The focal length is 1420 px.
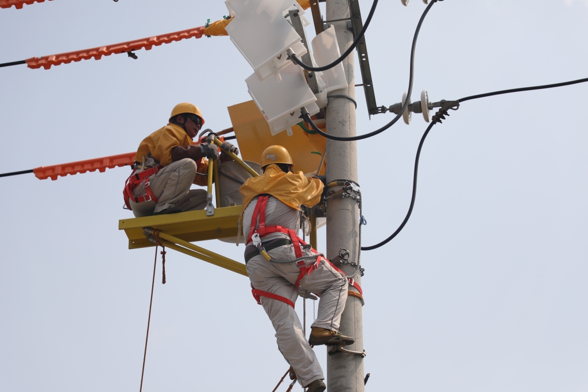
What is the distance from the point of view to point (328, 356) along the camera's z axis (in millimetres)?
10039

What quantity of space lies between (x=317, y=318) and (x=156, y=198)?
3226 mm

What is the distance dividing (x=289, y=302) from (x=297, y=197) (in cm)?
92

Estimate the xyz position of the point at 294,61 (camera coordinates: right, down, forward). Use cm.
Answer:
(0, -104, 1098)

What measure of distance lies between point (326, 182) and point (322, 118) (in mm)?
1317

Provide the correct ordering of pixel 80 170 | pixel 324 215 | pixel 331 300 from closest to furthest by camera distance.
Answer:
pixel 331 300 → pixel 324 215 → pixel 80 170

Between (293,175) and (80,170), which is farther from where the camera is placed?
(80,170)

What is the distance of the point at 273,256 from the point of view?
1080cm

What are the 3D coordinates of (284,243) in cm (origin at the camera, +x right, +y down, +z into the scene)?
(-7, 36, 1091)

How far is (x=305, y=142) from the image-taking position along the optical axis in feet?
47.0

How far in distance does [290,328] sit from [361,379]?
34.2 inches

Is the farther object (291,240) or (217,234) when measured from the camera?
(217,234)

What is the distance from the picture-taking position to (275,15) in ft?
37.0

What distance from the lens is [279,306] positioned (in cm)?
1069

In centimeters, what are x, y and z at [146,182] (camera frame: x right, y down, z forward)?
(-134, -12, 1285)

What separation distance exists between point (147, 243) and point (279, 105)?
7.20 feet

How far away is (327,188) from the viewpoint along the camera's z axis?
1111cm

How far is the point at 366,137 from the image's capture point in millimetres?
11164

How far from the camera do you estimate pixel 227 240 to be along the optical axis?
13.4m

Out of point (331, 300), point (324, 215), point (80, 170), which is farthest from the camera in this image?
point (80, 170)

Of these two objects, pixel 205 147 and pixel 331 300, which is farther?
pixel 205 147

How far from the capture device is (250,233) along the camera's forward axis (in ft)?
36.7

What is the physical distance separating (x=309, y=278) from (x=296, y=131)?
158 inches
